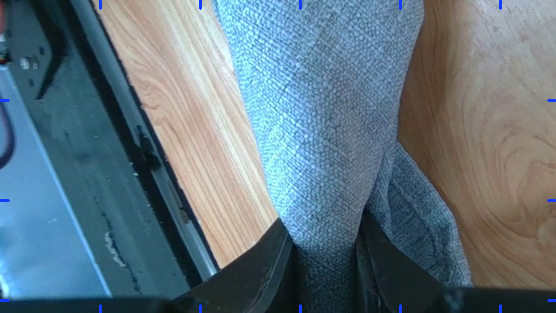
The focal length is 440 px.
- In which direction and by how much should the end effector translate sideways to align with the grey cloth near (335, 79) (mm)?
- 3 mm to the right
